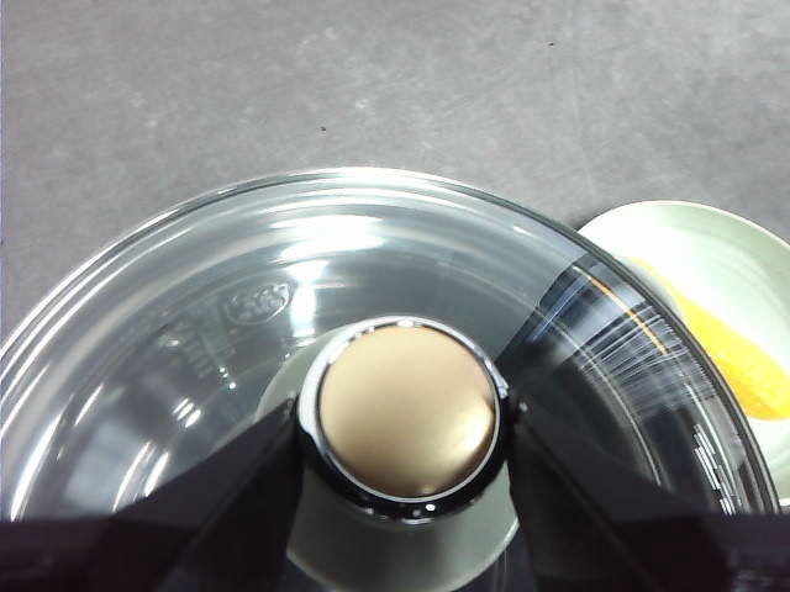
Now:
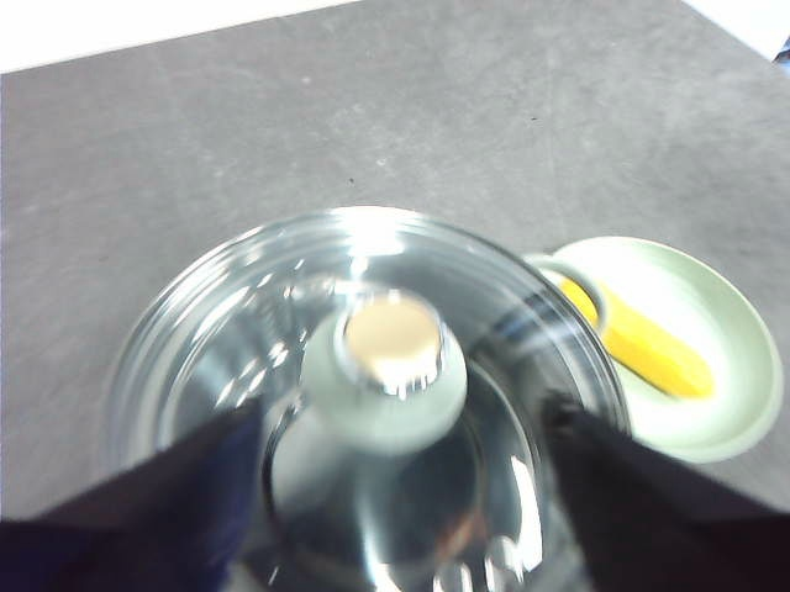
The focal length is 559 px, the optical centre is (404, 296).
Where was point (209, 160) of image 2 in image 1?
[138, 106]
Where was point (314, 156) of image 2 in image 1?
[274, 97]
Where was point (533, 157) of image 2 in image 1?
[553, 94]
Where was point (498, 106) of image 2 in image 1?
[506, 29]
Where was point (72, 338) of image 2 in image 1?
out of view
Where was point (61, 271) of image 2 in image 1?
out of view
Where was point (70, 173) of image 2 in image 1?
out of view
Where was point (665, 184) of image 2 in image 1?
[716, 127]
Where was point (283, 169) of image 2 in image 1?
[235, 116]
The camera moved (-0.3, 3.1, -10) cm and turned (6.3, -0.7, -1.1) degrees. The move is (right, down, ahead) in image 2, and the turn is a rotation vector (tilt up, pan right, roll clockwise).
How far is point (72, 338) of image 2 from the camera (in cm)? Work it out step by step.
Match in image 1: out of view, so can't triangulate
Depth ≈ 41.8 cm
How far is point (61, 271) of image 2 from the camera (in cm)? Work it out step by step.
Match in image 1: out of view, so can't triangulate
Depth ≈ 45.1 cm
